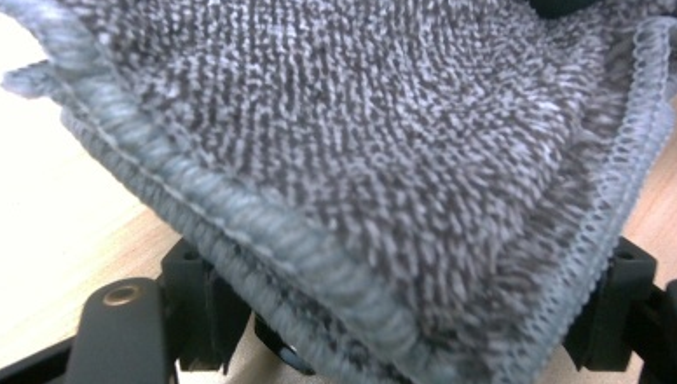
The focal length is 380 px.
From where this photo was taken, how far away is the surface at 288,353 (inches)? ~3.5 inches
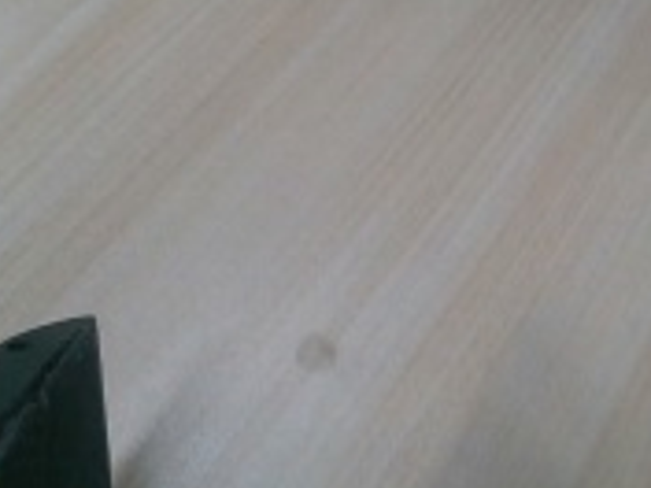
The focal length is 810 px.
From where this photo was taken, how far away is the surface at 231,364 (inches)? ~4.7 inches
